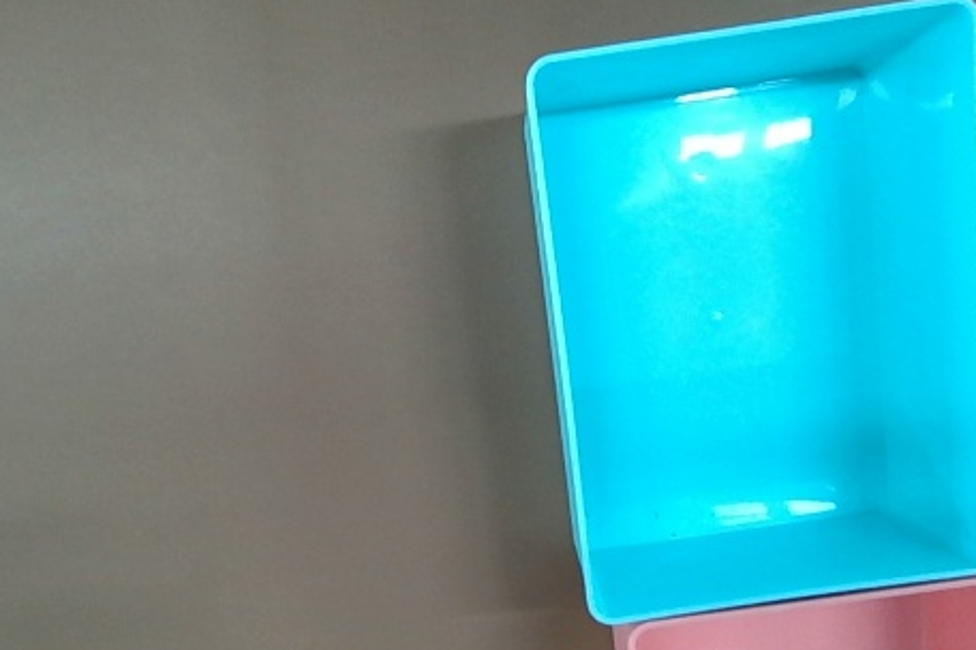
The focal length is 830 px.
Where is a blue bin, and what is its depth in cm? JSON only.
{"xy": [758, 195], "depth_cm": 54.3}
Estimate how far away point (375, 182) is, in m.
0.54
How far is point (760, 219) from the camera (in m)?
0.55
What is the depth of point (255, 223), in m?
0.55
